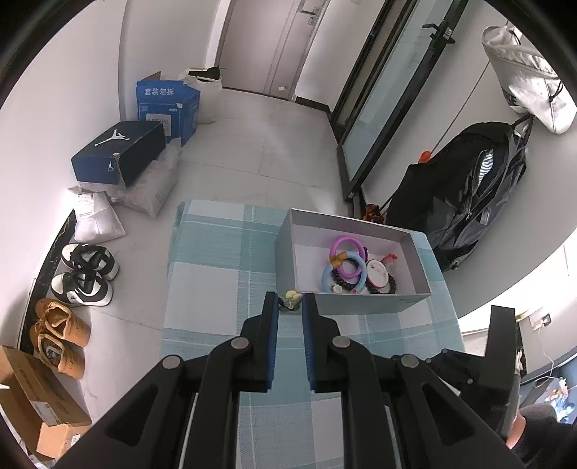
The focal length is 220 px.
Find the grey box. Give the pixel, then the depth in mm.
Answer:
[284, 260], 223 mm

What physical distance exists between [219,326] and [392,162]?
93.0 centimetres

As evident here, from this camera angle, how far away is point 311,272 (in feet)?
0.88

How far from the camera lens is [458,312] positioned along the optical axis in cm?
43.9

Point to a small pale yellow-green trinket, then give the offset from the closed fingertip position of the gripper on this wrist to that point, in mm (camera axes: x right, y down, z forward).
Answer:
[291,299], offset (2, -5, -8)

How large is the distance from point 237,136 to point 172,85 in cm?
54.0

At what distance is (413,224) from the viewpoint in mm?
482

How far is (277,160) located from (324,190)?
1.017 ft

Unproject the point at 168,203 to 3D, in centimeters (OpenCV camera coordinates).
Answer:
(-46.9, -16.8, 76.8)

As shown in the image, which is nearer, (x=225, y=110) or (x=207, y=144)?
(x=207, y=144)

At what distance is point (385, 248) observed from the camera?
30.3 cm

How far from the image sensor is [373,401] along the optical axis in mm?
47

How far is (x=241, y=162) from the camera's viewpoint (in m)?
1.05

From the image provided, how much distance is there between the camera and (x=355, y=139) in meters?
1.16

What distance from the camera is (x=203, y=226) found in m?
0.26

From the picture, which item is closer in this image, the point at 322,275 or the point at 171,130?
the point at 322,275

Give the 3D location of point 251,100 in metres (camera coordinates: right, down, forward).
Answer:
(-0.319, -1.269, 1.621)

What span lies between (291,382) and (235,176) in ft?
3.10

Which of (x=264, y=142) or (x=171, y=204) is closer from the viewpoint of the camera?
(x=171, y=204)
